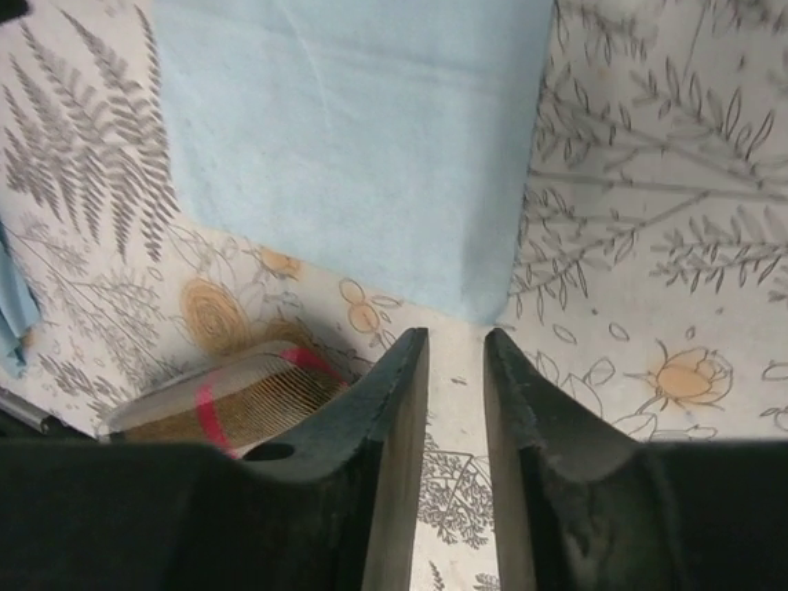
Tell me the gap between the fingertips and the light-blue cloth near 351,40. (in inches) Number only.
3.5
